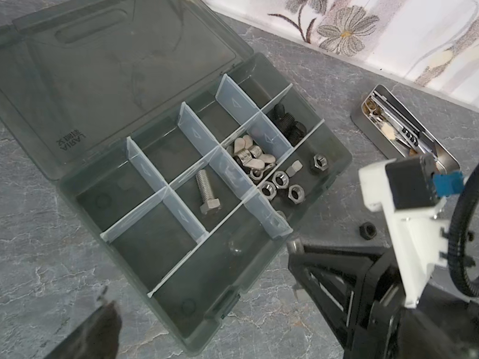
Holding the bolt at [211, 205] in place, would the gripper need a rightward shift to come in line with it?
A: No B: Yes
A
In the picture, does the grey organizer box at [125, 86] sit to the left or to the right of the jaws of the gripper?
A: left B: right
A
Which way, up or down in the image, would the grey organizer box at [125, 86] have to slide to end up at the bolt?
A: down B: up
A
